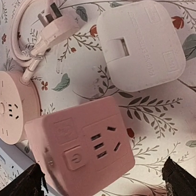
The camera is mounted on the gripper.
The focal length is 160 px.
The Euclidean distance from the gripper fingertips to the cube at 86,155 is 1.6 cm.
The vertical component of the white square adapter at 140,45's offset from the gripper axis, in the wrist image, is 7.1 cm up.
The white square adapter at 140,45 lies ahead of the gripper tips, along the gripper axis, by 4.7 cm.
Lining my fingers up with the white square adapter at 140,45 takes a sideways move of 2.6 cm to the right.
